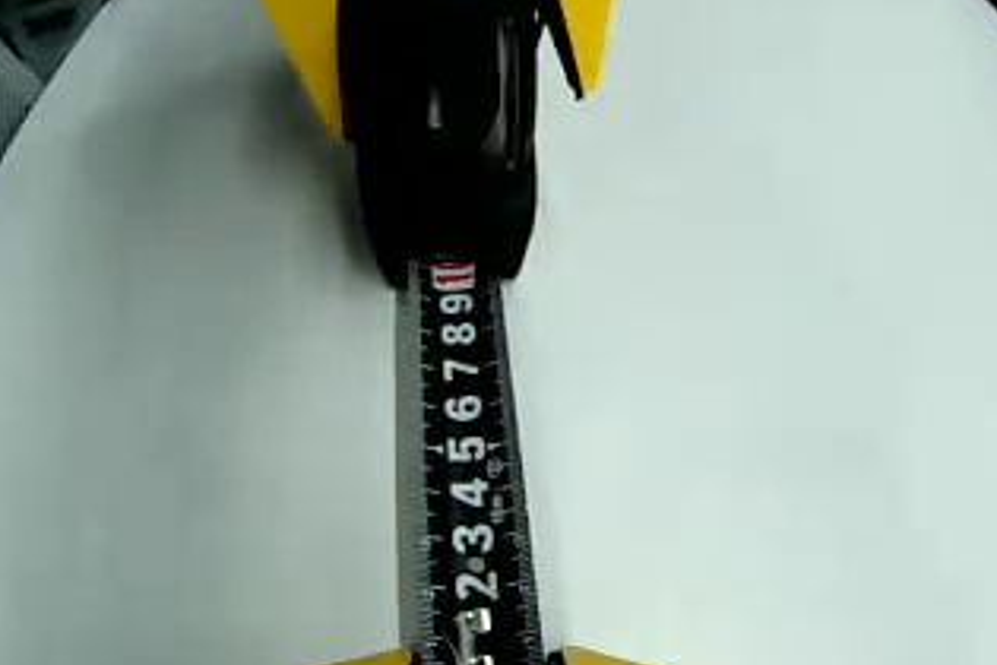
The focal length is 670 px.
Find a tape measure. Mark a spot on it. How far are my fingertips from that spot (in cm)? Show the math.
Where the fingertips would meet: pixel (503, 630), depth ≈ 12.5 cm
Tape measure: pixel (473, 546), depth ≈ 13.1 cm
Forward = object depth - fingertip depth = 13.1 - 12.5 = 0.6 cm
Right of the fingertips ≈ -0.6 cm
Down from the fingertips ≈ -1.7 cm
Straight-line distance = √(forward² + right² + down²) = √(0.6² + (-0.6)² + (-1.7)²) = 1.9 cm
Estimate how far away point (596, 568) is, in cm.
13.3
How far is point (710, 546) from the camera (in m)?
0.135
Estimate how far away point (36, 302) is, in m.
0.174
